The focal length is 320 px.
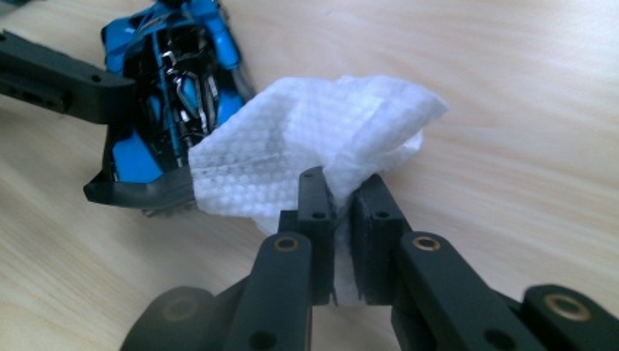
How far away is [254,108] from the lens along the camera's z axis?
9.7cm

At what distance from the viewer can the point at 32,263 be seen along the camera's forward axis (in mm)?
136

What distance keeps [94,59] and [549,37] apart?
258 mm

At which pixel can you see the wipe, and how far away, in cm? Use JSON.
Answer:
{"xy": [305, 149], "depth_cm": 9.7}

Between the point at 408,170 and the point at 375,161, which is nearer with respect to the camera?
the point at 375,161

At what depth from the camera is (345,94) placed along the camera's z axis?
0.097 m

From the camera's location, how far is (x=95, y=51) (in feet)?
0.665

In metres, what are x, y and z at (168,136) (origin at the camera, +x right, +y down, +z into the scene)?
(-0.054, -0.015, 0.122)

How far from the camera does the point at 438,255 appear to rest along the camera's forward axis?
63 millimetres

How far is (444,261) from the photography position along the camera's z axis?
6.1cm

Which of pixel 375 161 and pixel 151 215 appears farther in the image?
pixel 151 215

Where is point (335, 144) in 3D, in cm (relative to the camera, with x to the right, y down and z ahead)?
(0.8, -0.9, 9.3)

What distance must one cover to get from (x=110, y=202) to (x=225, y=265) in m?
0.047

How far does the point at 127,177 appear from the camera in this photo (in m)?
0.115

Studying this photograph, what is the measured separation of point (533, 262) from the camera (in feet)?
0.357

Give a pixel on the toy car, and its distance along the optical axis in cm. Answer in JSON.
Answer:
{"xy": [168, 94], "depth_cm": 12.7}

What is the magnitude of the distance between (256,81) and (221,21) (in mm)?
33

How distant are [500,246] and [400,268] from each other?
6.7cm

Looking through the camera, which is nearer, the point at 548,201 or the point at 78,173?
the point at 548,201
